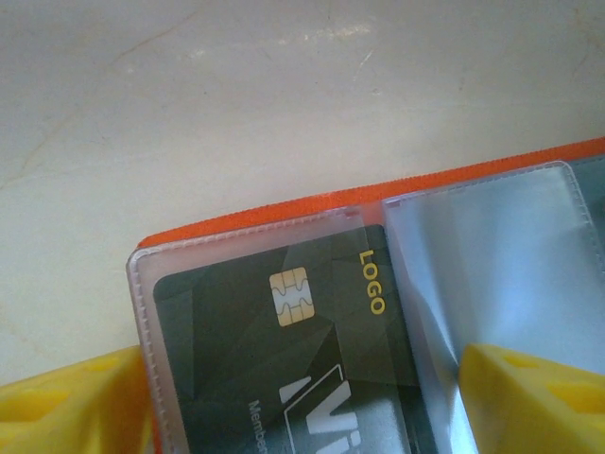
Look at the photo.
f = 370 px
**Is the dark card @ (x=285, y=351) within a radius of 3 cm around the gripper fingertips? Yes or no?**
yes

